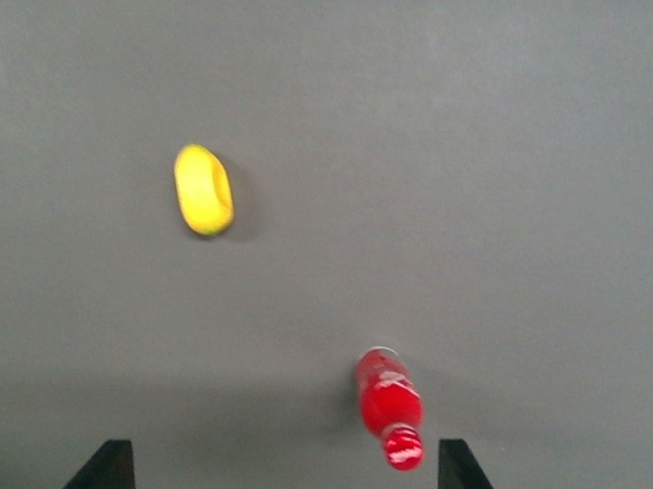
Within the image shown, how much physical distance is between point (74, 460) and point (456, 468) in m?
0.549

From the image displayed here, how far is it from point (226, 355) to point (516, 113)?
1.248ft

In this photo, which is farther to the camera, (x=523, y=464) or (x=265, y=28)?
(x=523, y=464)

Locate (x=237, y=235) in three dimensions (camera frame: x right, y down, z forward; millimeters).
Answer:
(-91, -8, 524)

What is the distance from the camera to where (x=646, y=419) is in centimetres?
54.3

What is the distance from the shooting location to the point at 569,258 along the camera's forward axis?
53.0 centimetres

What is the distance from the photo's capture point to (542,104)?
0.520 metres

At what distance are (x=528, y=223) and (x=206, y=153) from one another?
1.067ft

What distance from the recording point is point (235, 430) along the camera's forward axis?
21.18 inches

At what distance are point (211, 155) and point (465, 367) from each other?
0.334m

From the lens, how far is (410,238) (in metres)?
0.527

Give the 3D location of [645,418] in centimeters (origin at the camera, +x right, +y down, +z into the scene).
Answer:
(33.8, 18.4, 54.3)

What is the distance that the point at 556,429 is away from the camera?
0.543 m

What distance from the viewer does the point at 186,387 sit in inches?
21.03

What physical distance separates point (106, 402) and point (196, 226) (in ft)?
0.729

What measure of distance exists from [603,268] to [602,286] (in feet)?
0.064

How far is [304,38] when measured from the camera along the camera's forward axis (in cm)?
51.3

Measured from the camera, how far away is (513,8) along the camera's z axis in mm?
514

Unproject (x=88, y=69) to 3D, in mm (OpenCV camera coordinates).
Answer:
(-236, -173, 512)
